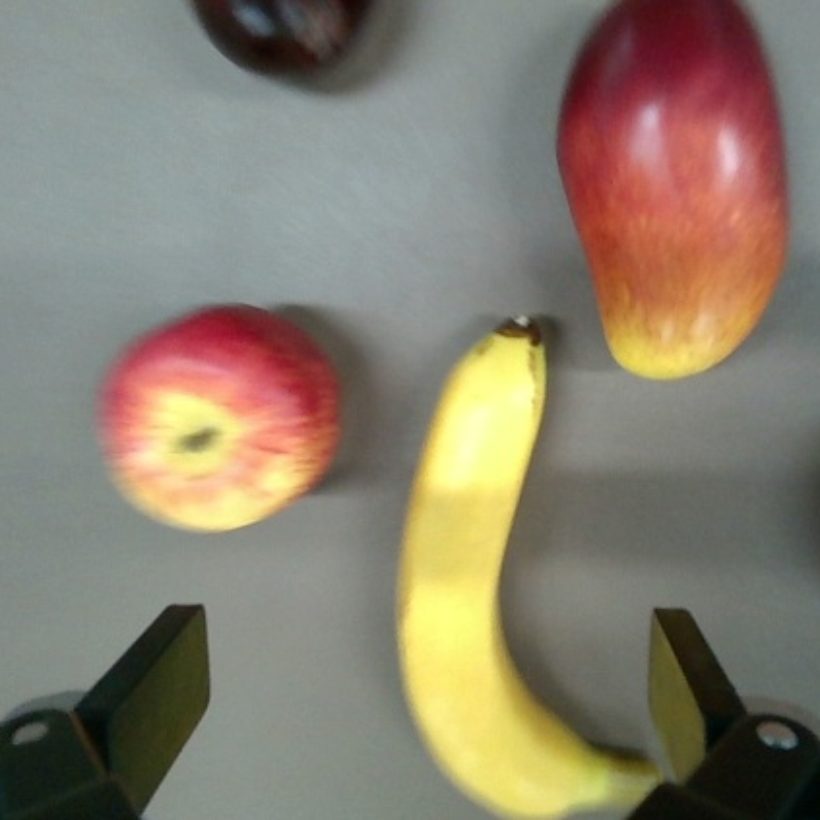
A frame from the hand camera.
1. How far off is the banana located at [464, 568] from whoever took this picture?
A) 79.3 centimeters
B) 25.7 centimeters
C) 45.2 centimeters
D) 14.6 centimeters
B
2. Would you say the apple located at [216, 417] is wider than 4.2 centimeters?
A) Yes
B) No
A
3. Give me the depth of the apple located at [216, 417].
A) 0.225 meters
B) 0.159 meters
A
